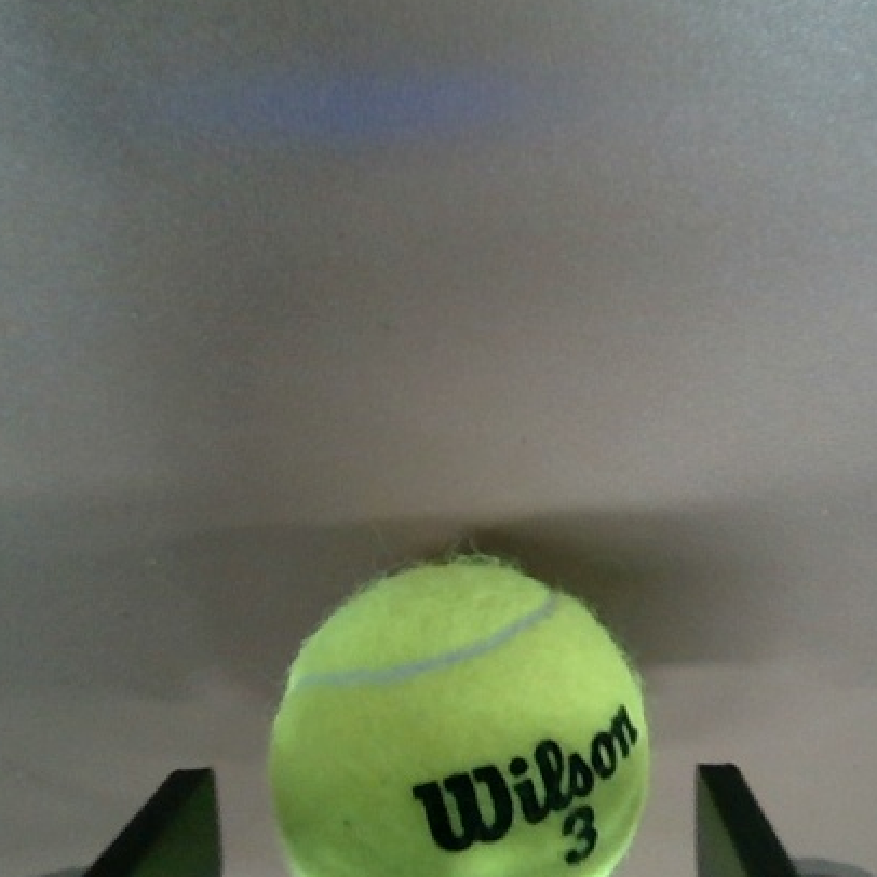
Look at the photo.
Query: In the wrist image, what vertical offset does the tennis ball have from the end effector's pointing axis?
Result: 2.4 centimeters up
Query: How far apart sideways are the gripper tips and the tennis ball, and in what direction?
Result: 0.3 centimeters to the right
